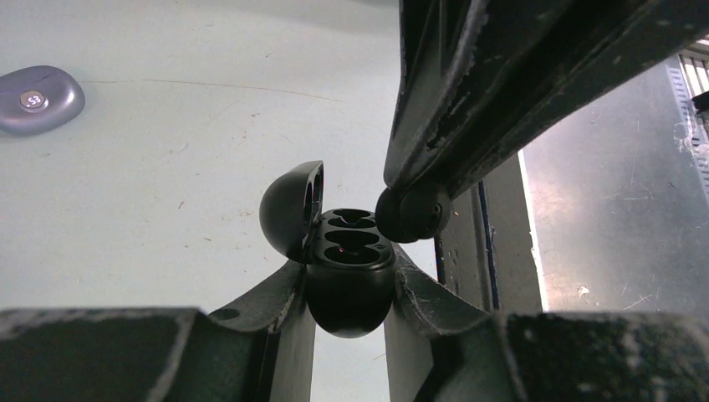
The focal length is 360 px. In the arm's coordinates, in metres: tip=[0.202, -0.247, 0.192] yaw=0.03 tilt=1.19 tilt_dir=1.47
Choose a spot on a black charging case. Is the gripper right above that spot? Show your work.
Black charging case: pixel (349, 297)
Where the gripper would land: (353, 247)
Error right in the image ≈ -0.016 m
Error up in the image ≈ -0.023 m
Image right, in the arm's axes = (cos(yaw), sin(yaw)) = (cos(0.03), sin(0.03)) = (1.000, 0.030)
Image up, in the arm's axes = (-sin(yaw), cos(yaw)) = (-0.030, 1.000)
Move = error right × image right + error up × image up = -0.016 × (1.000, 0.030) + (-0.023) × (-0.030, 1.000) = (-0.015, -0.023) m
New position = tip + move = (0.202, -0.247) + (-0.015, -0.023) = (0.187, -0.270) m
Length of the move = √((-0.015)² + (-0.023)²) = 0.027 m
Lined up (within 0.02 m)? 0.027 ≥ 0.02, so no
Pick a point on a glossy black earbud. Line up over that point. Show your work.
Glossy black earbud: pixel (414, 213)
Where the gripper would land: (353, 247)
Error right in the image ≈ 0.000 m
Error up in the image ≈ -0.001 m
Image right, in the arm's axes = (cos(yaw), sin(yaw)) = (cos(0.03), sin(0.03)) = (1.000, 0.030)
Image up, in the arm's axes = (-sin(yaw), cos(yaw)) = (-0.030, 1.000)
Move = error right × image right + error up × image up = 0.000 × (1.000, 0.030) + (-0.001) × (-0.030, 1.000) = (0.000, -0.001) m
New position = tip + move = (0.202, -0.247) + (0.000, -0.001) = (0.202, -0.248) m
Length of the move = √(0.000² + (-0.001)²) = 0.001 m
Lined up before the move (within 0.02 m)? 0.001 < 0.02, so yes
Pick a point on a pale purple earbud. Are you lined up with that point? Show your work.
Pale purple earbud: pixel (38, 99)
Where the gripper would land: (353, 247)
Error right in the image ≈ -0.206 m
Error up in the image ≈ 0.131 m
Image right, in the arm's axes = (cos(yaw), sin(yaw)) = (cos(0.03), sin(0.03)) = (1.000, 0.030)
Image up, in the arm's axes = (-sin(yaw), cos(yaw)) = (-0.030, 1.000)
Move = error right × image right + error up × image up = -0.206 × (1.000, 0.030) + 0.131 × (-0.030, 1.000) = (-0.210, 0.125) m
New position = tip + move = (0.202, -0.247) + (-0.210, 0.125) = (-0.008, -0.122) m
Length of the move = √((-0.210)² + 0.125²) = 0.244 m
Lined up (within 0.02 m)? 0.244 ≥ 0.02, so no
